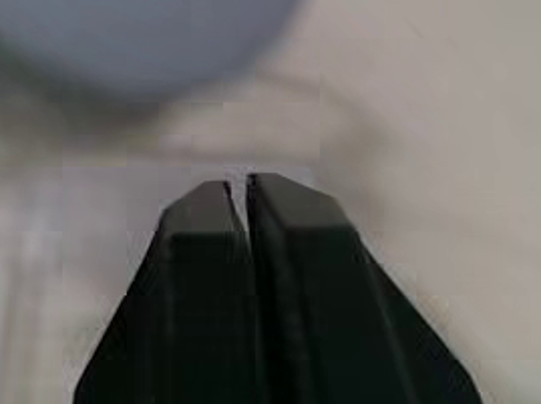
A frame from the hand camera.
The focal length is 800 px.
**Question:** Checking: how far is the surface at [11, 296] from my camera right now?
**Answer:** 260 millimeters

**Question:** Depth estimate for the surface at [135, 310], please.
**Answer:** 71 millimeters

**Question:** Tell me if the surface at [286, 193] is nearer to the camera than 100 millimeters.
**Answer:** yes

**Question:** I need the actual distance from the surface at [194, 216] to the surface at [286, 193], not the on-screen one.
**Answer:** 11 millimeters

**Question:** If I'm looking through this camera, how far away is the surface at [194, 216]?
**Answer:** 78 millimeters

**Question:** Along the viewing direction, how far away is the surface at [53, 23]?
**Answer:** 67 millimeters

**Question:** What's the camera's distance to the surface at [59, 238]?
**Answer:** 275 millimeters

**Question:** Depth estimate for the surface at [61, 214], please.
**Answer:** 281 millimeters

